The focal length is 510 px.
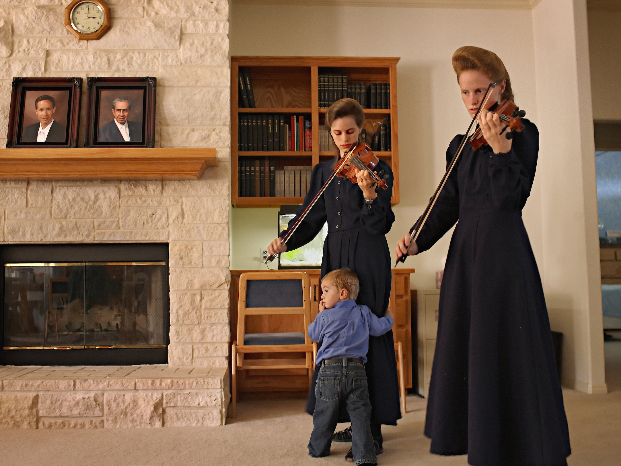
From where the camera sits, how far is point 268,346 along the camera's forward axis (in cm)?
261

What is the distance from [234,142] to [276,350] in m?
1.46

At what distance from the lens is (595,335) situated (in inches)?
120

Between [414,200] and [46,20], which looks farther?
[414,200]

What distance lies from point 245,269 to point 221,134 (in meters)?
0.87

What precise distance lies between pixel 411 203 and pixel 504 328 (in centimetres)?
255

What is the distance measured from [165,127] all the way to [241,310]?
111 cm

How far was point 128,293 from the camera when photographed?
9.47 ft

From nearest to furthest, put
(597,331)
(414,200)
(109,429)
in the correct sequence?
(109,429), (597,331), (414,200)

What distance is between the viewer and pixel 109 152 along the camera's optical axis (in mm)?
2623

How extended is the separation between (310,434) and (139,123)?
1854mm

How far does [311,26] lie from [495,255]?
2989mm

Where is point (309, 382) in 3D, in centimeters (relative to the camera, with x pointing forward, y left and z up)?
(305, 1, -89)

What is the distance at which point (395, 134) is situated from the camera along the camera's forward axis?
3.48 metres

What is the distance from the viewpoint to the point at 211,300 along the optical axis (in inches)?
110

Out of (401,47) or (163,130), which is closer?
(163,130)

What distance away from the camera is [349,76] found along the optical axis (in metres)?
3.68

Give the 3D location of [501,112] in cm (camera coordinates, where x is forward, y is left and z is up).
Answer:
(118, -44, 28)

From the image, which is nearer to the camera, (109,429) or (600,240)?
(109,429)

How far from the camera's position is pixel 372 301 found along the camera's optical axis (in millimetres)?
1990

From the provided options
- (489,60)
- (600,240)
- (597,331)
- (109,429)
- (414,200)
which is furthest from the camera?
(600,240)

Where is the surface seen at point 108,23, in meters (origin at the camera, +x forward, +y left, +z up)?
(2.82, 1.12, 1.16)

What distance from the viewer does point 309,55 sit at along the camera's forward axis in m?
3.73
